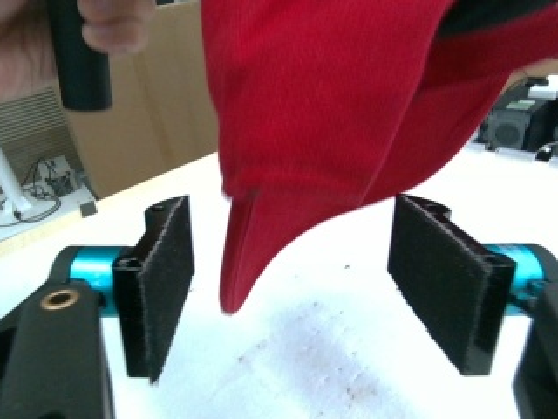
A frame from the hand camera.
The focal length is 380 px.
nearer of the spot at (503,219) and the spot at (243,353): spot at (243,353)
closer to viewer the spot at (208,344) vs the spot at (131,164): spot at (208,344)
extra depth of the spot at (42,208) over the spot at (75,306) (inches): 66.2
